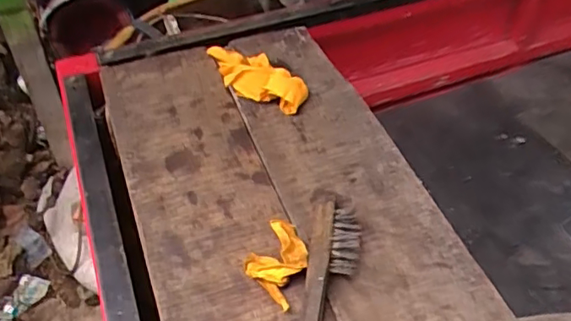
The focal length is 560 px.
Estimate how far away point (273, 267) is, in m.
0.595
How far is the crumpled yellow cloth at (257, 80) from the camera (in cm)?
81.5
